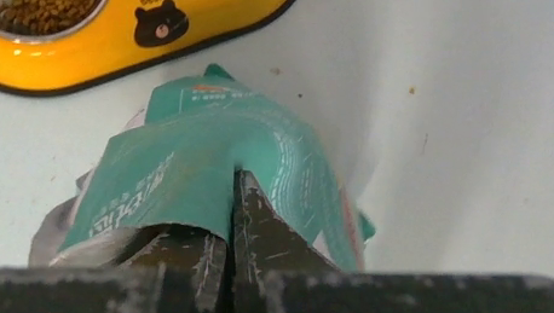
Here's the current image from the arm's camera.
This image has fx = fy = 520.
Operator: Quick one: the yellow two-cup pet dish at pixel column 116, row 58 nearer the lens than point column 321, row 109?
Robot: Yep
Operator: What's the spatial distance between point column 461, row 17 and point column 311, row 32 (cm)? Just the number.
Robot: 18.0
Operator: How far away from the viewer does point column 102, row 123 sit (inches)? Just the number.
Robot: 18.3
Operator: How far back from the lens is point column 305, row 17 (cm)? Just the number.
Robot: 52.9
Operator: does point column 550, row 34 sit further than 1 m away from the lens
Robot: Nope
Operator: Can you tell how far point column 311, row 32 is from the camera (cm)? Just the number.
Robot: 53.0
